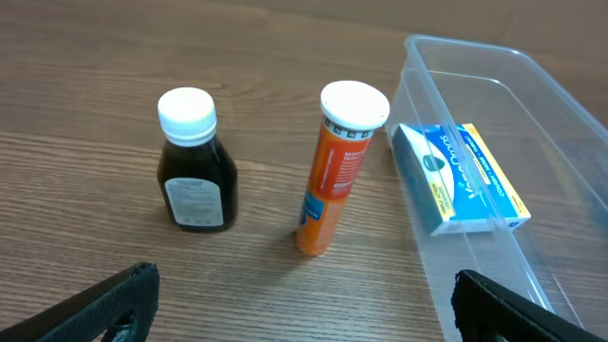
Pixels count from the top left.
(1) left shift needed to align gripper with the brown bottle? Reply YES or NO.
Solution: YES
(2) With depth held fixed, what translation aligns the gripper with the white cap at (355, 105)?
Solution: right: 24 millimeters, up: 36 millimeters
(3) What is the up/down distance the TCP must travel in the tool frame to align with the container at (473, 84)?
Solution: up: 10 millimeters
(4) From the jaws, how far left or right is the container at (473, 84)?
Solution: right: 188 millimeters
